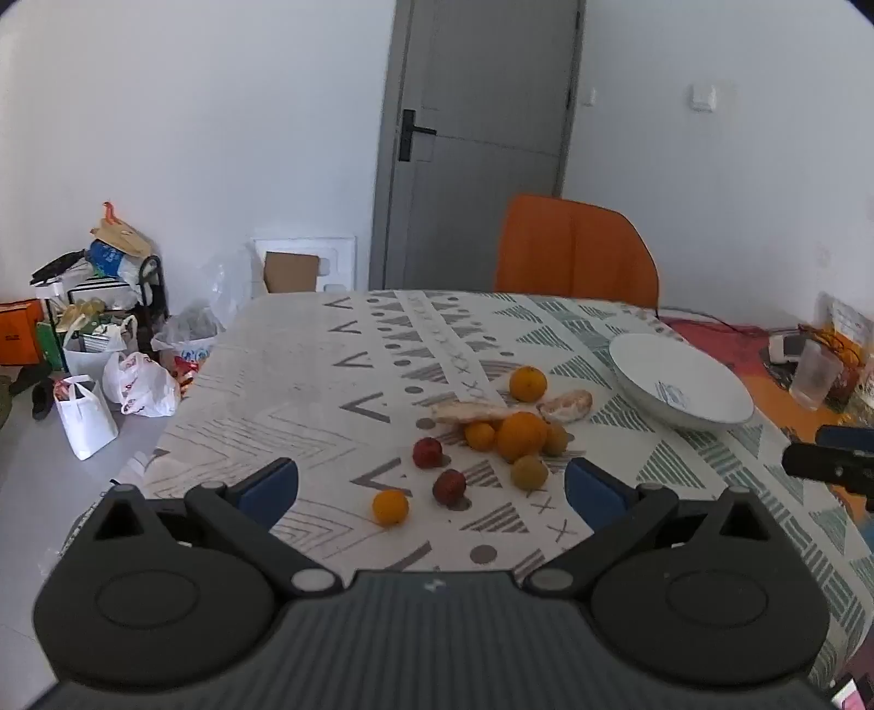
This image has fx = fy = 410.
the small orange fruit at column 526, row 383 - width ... 3.7 centimetres
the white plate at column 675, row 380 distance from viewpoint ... 46.9 centimetres
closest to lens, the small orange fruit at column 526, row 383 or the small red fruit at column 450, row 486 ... The small red fruit
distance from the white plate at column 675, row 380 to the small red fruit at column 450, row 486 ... 36.8 centimetres
